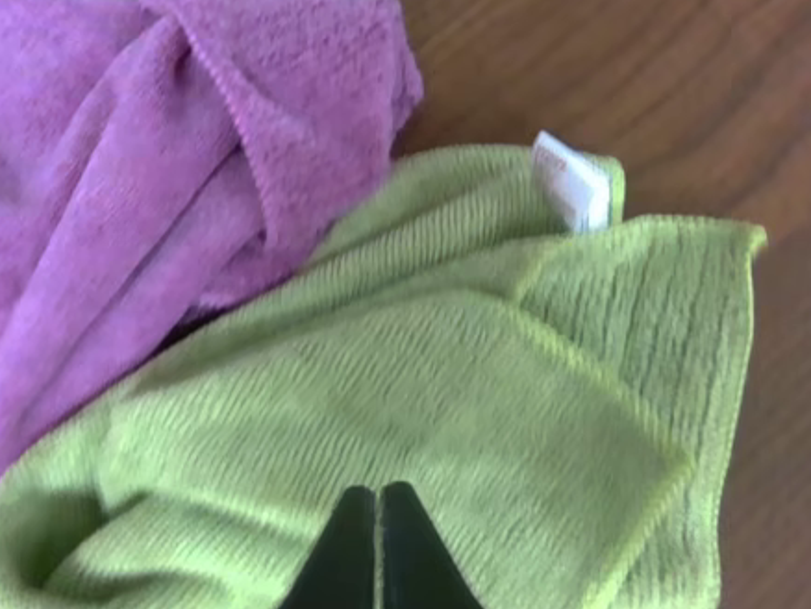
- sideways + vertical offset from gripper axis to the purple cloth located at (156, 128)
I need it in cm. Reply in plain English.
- Go 5.4cm to the left and 5.0cm up.
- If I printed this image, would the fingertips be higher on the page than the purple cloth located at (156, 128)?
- No.
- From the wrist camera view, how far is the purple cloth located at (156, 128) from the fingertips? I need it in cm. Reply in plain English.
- 11.2cm in a straight line.
